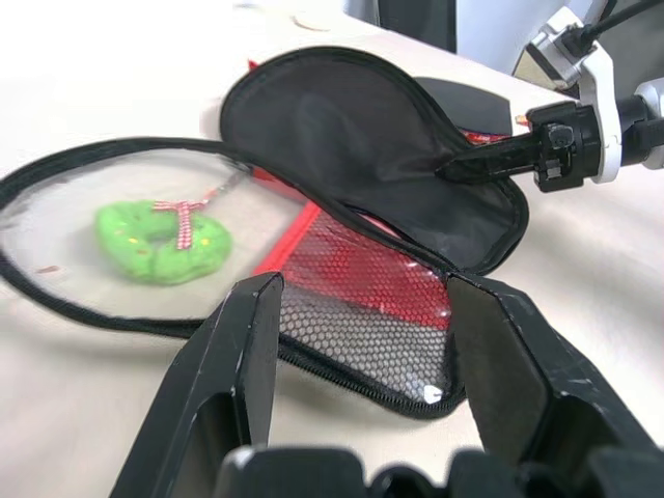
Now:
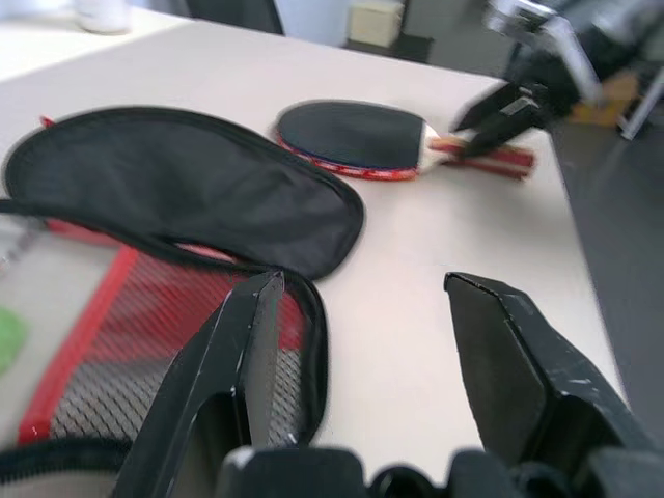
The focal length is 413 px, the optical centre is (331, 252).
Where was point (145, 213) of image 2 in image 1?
[330, 179]
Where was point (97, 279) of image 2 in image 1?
[284, 221]
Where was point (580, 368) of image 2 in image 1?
on the gripper
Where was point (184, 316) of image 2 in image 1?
[353, 268]
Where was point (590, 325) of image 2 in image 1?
out of view
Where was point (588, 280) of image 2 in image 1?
out of view
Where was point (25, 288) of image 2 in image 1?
[232, 214]
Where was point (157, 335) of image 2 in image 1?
[330, 276]
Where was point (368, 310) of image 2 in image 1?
hidden
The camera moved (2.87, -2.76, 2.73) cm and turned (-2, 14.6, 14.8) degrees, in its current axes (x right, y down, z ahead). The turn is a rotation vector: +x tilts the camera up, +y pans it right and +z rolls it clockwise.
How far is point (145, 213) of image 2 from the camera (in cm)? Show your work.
Match in image 1: (330, 179)
Lens distortion: small
With the camera's turn undone = (330, 179) rotated by (2, -14.6, -14.8) degrees = (201, 178)
Disparity in x = 201 - 145 = 56 px
Pixels from centre = 201 - 331 = -130 px
Depth = (focal length * move right - pixels from centre * move ahead) / disparity = (413 * 2.87 - (-130) * 2.73) / 56 = (1185.31 - (-354.9)) / 56 = 1540.21 / 56 = 27.5 cm
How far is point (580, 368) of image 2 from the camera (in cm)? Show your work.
Match in image 1: it moves with the camera, so can't triangulate
Estimated depth: about 6.5 cm
